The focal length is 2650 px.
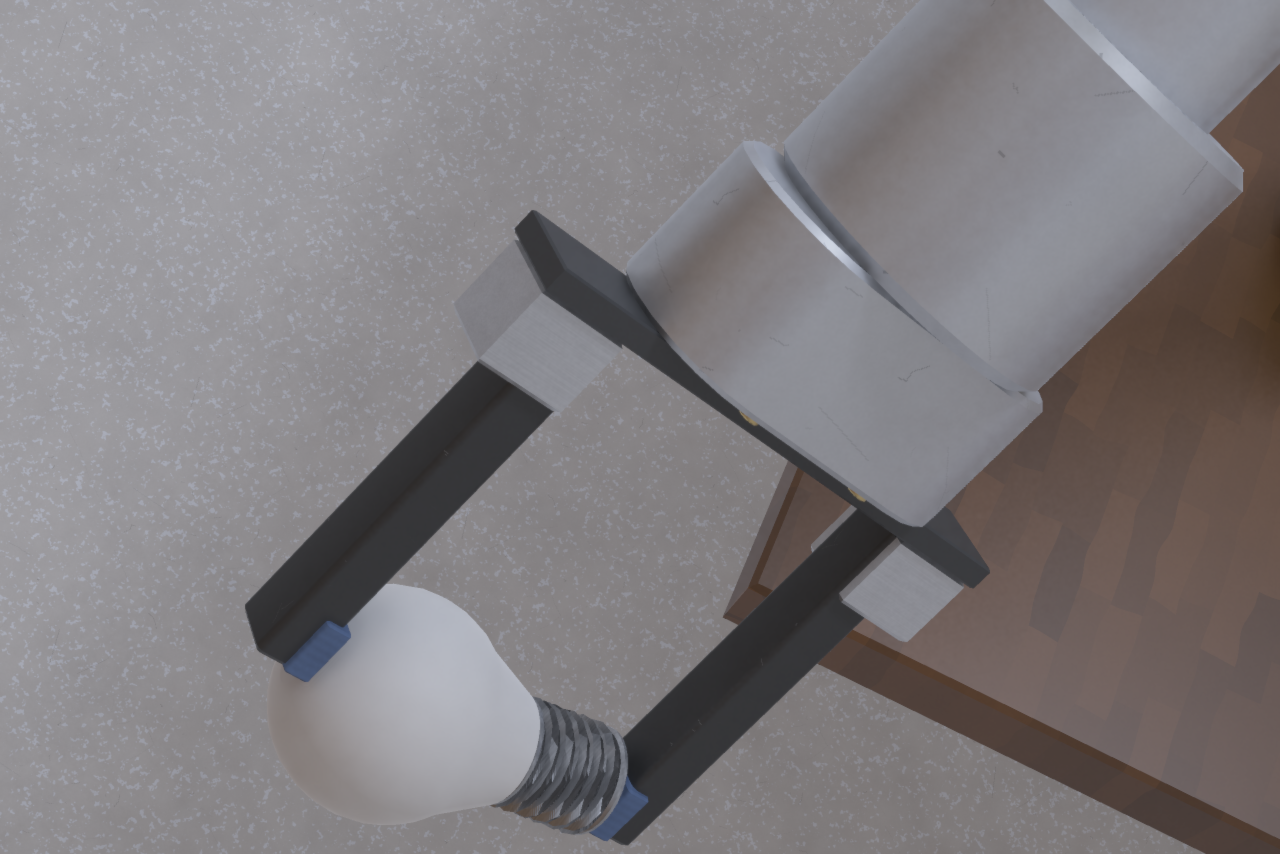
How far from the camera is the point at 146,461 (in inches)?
59.03

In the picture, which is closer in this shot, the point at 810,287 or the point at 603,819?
the point at 810,287

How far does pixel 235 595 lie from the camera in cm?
148.1

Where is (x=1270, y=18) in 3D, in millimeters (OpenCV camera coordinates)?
(117, -76, 493)

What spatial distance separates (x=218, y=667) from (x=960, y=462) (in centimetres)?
98.5

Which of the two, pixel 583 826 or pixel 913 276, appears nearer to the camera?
pixel 913 276

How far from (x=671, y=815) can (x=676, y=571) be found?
0.148 metres

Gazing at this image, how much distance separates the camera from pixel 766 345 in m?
0.500

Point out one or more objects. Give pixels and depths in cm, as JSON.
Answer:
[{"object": "bulb", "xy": [437, 726], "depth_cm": 53.1}]

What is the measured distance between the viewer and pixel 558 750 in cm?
56.5

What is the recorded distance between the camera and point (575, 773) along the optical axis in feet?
1.868

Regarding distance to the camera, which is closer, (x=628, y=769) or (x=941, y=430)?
(x=941, y=430)

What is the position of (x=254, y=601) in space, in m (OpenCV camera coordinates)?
(-0.078, 0.035, 0.533)

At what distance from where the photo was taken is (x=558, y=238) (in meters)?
0.503

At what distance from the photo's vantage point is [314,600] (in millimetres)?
521

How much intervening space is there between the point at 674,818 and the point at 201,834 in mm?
265

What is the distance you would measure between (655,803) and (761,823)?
938 millimetres

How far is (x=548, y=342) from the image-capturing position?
1.642 feet
